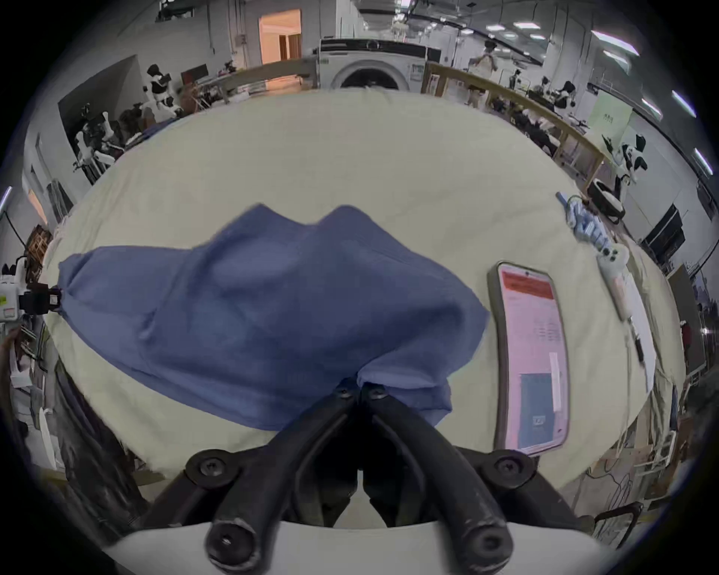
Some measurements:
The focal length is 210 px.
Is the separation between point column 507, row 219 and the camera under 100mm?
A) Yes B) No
B) No
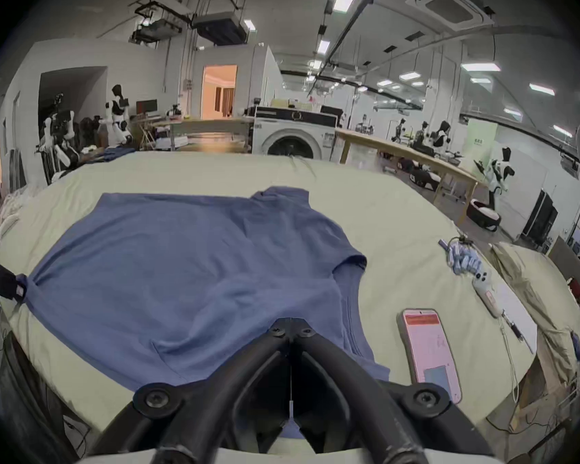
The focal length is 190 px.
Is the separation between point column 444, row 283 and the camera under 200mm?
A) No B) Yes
A) No
